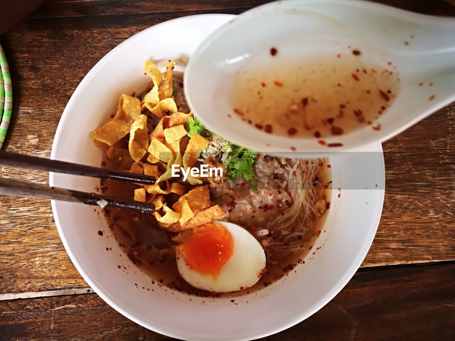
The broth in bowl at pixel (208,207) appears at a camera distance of 8.9 inches.
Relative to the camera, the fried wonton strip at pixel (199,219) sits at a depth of 8.8 inches.
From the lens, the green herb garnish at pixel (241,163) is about 8.9 inches away.
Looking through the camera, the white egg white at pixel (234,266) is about 9.0 inches away.
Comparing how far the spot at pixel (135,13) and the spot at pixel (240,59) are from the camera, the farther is the spot at pixel (135,13).
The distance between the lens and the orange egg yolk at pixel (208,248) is 9.0 inches.
